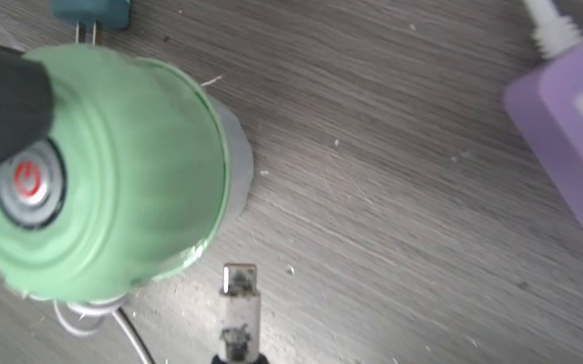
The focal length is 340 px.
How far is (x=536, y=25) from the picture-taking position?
0.518ft

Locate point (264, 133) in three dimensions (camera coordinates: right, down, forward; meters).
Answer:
(-0.017, -0.026, 0.191)

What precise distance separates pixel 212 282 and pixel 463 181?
0.476 feet

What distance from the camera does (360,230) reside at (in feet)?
0.608

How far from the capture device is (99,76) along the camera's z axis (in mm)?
87

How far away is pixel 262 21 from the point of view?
0.187 meters

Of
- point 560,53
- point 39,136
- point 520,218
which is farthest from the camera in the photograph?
point 520,218

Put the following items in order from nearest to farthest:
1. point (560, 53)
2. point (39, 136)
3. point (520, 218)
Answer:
1. point (39, 136)
2. point (560, 53)
3. point (520, 218)

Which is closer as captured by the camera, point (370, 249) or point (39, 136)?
point (39, 136)

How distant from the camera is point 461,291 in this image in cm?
17.9

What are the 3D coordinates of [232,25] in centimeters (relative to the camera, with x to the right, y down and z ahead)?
(-3.5, -8.4, 19.0)

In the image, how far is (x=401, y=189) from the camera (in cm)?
18.1

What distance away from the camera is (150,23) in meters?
0.199

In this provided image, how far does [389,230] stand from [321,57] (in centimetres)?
9.2

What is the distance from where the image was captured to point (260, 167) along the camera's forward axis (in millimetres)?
193

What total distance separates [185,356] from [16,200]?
0.517 ft

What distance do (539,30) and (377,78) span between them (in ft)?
0.210

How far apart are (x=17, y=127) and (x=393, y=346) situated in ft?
0.616

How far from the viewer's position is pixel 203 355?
0.206 metres

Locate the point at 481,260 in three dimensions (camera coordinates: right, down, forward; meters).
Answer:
(0.089, 0.035, 0.177)

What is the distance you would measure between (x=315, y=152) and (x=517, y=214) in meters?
0.097

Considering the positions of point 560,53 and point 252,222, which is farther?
point 252,222
